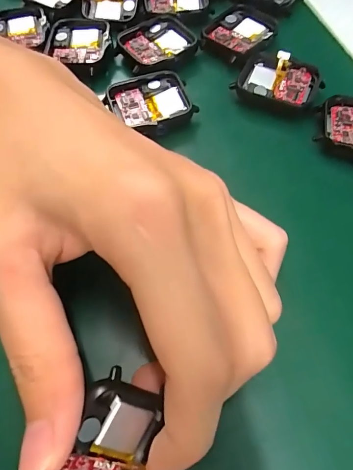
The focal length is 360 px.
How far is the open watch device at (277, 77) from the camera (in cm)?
20.6
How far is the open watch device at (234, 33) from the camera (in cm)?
22.8
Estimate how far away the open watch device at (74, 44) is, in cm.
22.5
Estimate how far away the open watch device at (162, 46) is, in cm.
22.3
